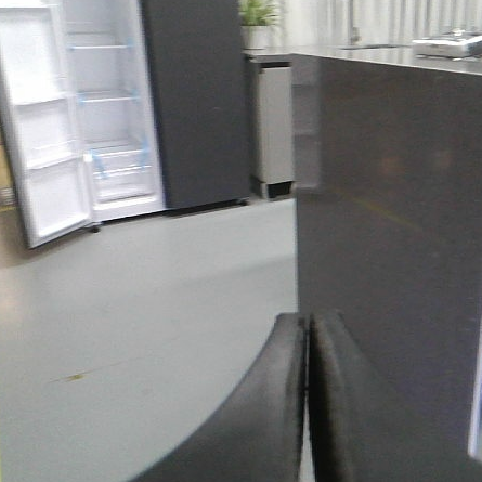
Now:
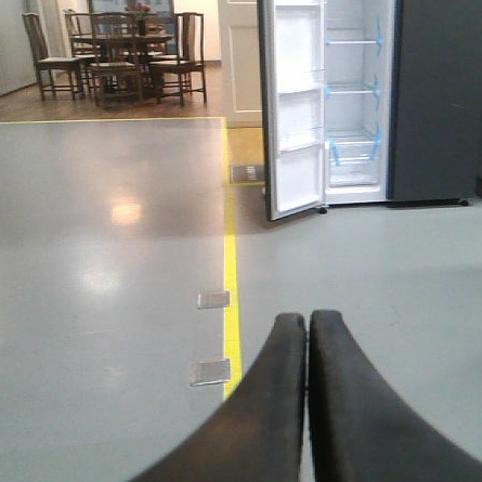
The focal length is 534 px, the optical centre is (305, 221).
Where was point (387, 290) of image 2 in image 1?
[168, 303]
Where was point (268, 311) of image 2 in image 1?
[31, 353]
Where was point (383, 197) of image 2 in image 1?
[162, 206]
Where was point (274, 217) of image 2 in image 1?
[34, 244]
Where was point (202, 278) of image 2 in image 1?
out of view
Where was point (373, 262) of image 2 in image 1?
[152, 276]
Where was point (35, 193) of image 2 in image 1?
out of view
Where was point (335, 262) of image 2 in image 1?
[110, 283]
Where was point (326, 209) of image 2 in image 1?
[99, 227]
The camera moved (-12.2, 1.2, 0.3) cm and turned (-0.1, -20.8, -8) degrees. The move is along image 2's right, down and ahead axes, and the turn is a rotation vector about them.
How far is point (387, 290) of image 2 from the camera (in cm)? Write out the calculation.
In image 1: (168, 303)
Lens distortion: small
Corrected for the turn = (168, 303) rotated by (0.1, 20.8, 8) degrees = (355, 294)
Parallax in x = 355 − 387 = -32 px
Pixels from centre = 355 − 305 = 50 px
Depth = (focal length × move right − pixels from centre × move ahead) ÷ parallax = (534 × (-12.2) − 50 × 0.3) ÷ (-32) = (-6514.8 − 15) ÷ (-32) = -6529.8 ÷ (-32) = 204.1 cm
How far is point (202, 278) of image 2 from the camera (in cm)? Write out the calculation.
In image 1: out of view, so can't triangulate
Estimated depth ≈ 216.3 cm
